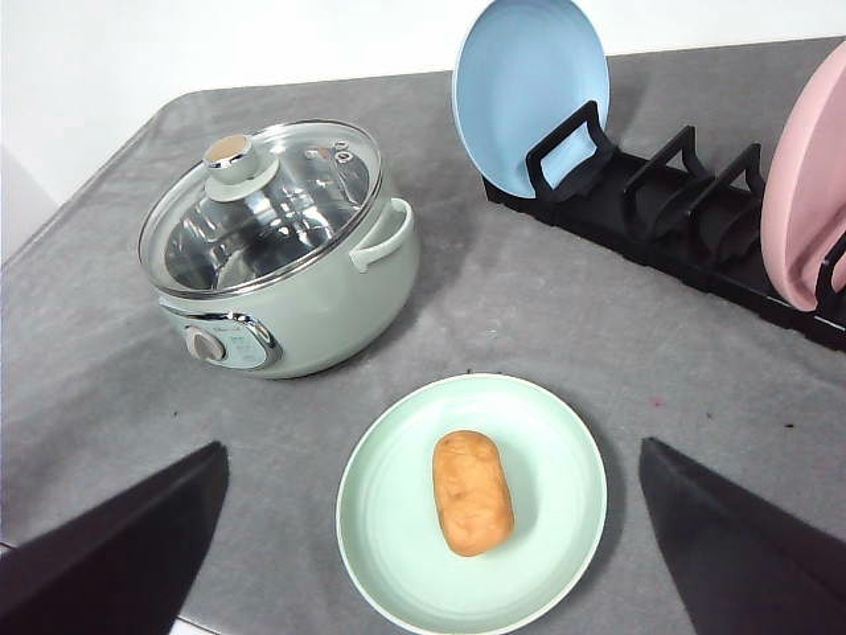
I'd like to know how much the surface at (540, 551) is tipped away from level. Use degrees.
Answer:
2°.
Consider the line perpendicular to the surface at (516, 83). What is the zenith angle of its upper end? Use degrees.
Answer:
72°.
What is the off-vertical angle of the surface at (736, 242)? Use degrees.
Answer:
60°.
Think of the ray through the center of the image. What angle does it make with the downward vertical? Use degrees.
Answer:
43°.
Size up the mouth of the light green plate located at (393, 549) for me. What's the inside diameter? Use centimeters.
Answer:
18.6 centimetres.
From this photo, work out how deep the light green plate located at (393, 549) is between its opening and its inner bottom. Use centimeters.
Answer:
1.9 centimetres.
